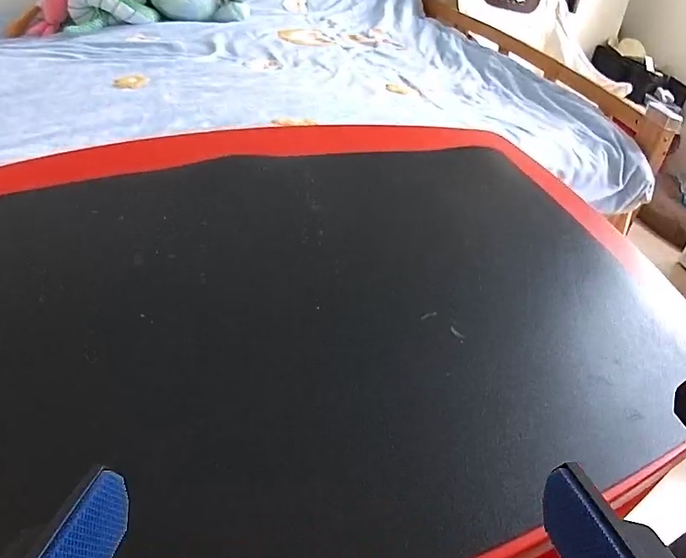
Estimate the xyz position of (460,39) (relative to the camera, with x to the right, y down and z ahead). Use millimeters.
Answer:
(336, -695, 1355)

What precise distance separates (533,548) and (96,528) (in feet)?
0.845

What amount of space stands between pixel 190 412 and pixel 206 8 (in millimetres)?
1260

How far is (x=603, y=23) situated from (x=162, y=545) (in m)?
2.347

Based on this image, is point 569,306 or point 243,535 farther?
point 569,306

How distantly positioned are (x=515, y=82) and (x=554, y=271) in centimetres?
85.9

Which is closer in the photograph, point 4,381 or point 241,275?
point 4,381

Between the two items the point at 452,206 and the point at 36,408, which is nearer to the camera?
the point at 36,408

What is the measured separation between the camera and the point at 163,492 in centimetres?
25.2

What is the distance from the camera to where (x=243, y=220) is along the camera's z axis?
0.452 m

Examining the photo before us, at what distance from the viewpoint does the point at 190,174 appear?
1.651 feet

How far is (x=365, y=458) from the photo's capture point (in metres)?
0.290

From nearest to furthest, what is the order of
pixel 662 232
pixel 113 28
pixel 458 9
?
pixel 113 28
pixel 458 9
pixel 662 232

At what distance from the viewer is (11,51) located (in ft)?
3.248

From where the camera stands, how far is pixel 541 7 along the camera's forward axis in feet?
5.274

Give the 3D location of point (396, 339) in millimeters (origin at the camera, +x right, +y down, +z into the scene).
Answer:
(39, 44, 369)

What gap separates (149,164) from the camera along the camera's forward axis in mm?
508

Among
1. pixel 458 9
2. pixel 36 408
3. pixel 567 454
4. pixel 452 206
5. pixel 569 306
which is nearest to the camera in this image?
pixel 36 408

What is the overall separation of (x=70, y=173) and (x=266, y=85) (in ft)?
1.644

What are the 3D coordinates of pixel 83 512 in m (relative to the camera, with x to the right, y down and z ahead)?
(-0.052, 0.045, 0.086)

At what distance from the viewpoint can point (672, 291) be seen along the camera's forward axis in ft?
1.591

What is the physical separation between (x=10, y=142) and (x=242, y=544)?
710mm

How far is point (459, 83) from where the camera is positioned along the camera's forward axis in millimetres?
1114
